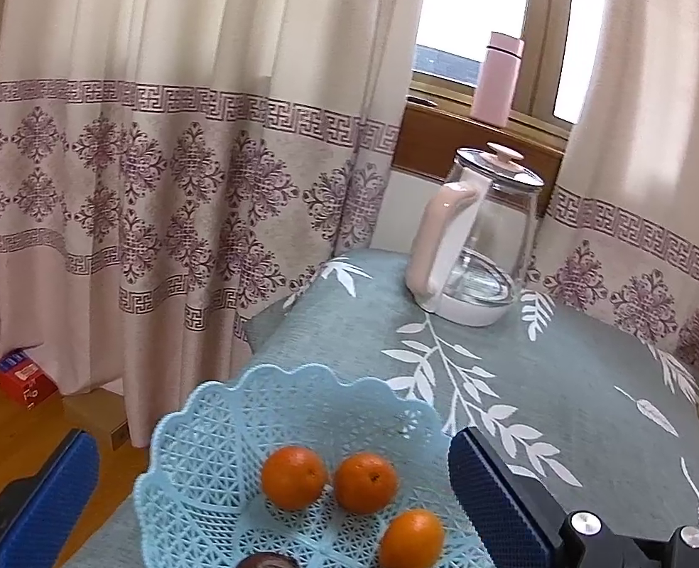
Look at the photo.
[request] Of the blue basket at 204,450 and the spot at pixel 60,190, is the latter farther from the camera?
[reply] yep
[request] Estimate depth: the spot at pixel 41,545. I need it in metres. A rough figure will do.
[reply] 0.06 m
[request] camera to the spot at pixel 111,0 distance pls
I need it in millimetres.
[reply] 659 mm
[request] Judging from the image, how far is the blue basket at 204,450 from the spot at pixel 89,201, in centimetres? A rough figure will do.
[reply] 82 cm
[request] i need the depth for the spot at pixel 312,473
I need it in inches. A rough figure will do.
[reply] 9 in
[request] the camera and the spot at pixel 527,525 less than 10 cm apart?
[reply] yep
